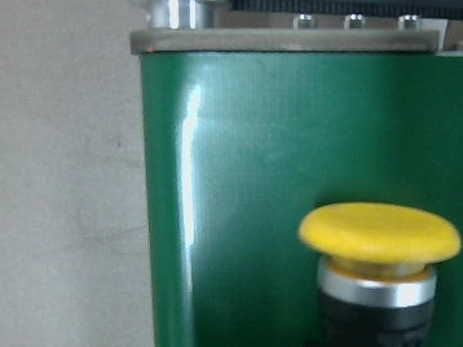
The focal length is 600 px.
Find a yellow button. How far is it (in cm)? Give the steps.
Location: (369, 233)
Endpoints: (299, 229), (459, 238)
Size in the image = sqrt((459 - 299)^2 + (238 - 229)^2) = 160 px
Physical size ≈ 4.2 cm
Distance from the camera = focal length * physical size / size in the image = 600 * 4.2 / 160 = 15.8 cm
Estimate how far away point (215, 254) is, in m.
0.17
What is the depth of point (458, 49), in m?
0.16
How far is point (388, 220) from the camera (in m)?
0.16
